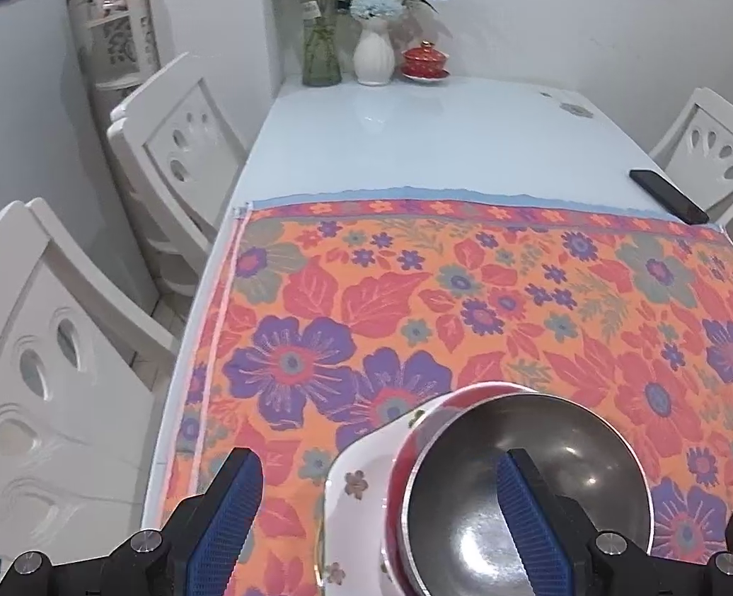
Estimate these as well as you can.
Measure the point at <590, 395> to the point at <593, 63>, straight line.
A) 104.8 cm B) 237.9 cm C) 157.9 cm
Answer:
A)
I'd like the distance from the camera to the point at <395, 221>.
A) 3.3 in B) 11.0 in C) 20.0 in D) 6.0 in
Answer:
C)
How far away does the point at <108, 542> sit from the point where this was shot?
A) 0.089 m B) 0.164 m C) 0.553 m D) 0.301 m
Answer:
D)
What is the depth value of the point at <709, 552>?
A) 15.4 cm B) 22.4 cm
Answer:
B)
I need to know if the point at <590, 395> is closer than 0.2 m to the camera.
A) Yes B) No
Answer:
B)
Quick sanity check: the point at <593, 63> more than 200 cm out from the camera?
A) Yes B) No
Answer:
B)
